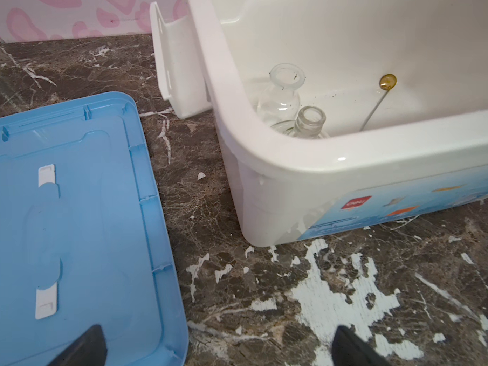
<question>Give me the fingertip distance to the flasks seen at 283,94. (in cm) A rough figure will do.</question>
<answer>22cm.</answer>
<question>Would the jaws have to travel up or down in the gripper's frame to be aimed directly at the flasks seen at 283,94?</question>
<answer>Up.</answer>
